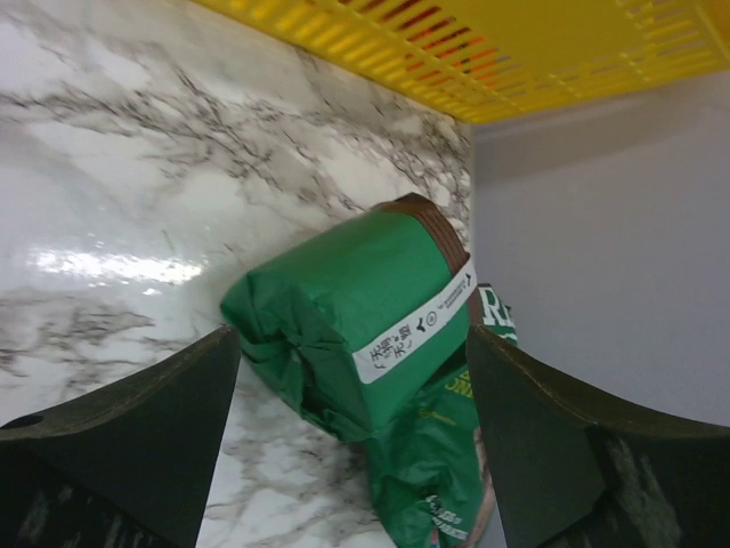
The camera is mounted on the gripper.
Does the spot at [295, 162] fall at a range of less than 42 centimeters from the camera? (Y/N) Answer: Y
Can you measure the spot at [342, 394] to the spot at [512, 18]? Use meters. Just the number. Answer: 0.247
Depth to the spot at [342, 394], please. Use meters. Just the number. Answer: 0.228
